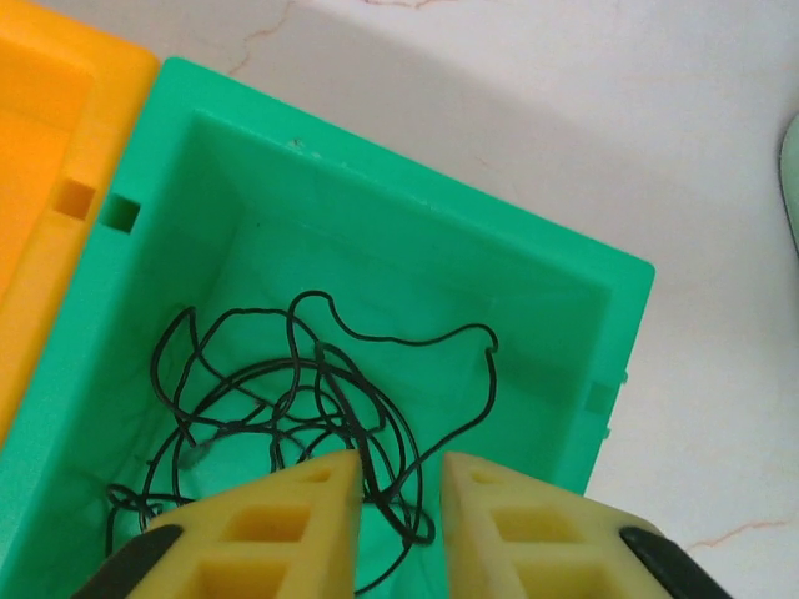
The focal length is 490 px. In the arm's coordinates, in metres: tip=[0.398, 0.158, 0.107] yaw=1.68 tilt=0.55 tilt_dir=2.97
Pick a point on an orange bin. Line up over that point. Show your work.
Orange bin: pixel (76, 84)
Spot straight below the gripper: (362, 404)
Error right in the image ~ -0.069 m
Error up in the image ~ 0.080 m
Image right, in the arm's axes = (cos(yaw), sin(yaw)) = (cos(1.68), sin(1.68)) = (-0.109, 0.994)
Image up, in the arm's axes = (-sin(yaw), cos(yaw)) = (-0.994, -0.109)
Move = error right * image right + error up * image up = -0.069 * (-0.109, 0.994) + 0.080 * (-0.994, -0.109) = (-0.072, -0.077) m
New position = tip + move = (0.398, 0.158) + (-0.072, -0.077) = (0.326, 0.081) m
Distance to move = sqrt((-0.072)**2 + (-0.077)**2) = 0.105 m
Already lined up (within 0.02 m)? 0.105 >= 0.02, so no
